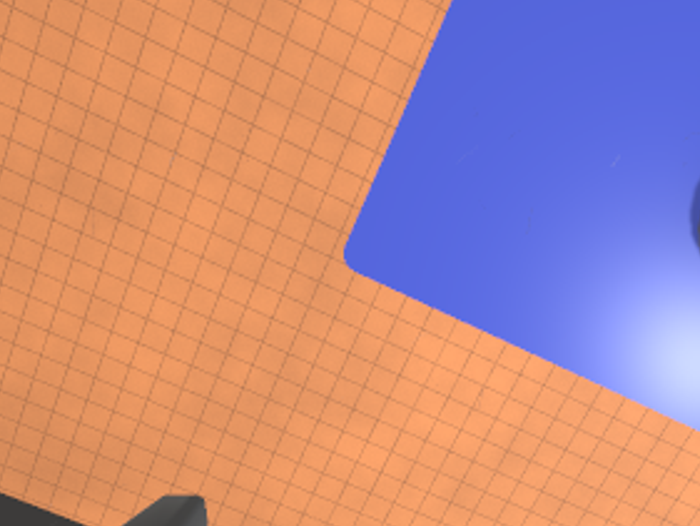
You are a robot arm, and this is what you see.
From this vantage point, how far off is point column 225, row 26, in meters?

0.370 meters

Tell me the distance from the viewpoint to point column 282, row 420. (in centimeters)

40.9 centimeters

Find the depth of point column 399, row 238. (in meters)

0.379 meters

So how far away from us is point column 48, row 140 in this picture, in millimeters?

393 millimeters

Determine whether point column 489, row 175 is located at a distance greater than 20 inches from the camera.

no

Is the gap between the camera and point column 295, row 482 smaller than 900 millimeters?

yes

